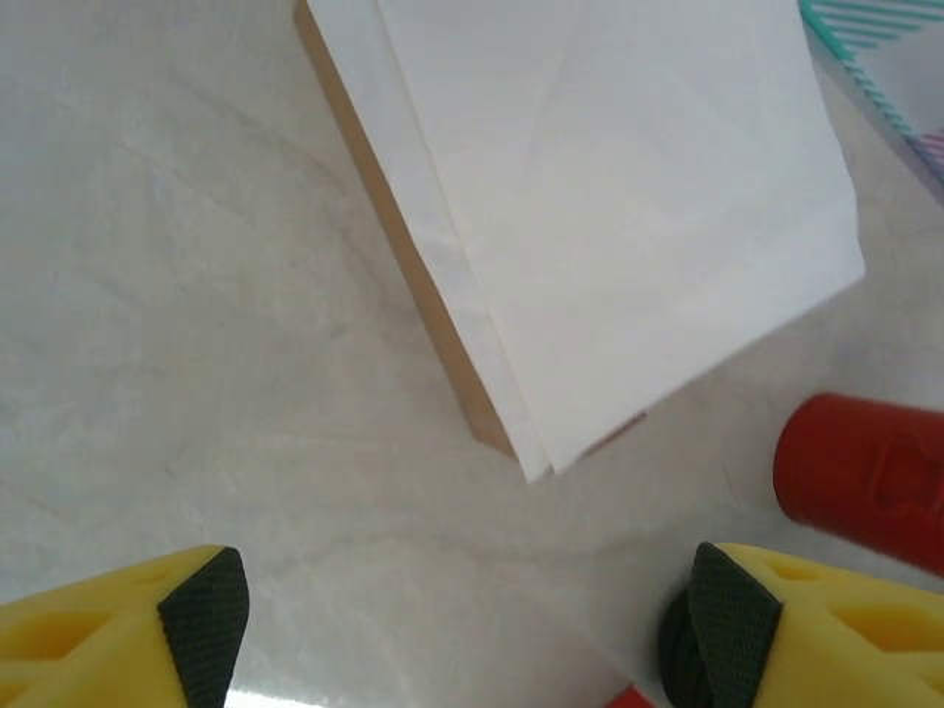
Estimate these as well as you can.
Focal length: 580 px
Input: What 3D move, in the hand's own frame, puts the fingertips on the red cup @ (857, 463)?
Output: 22.1 centimeters right / 12.4 centimeters down / 19.5 centimeters forward
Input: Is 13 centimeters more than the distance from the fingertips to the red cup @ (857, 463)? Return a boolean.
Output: false
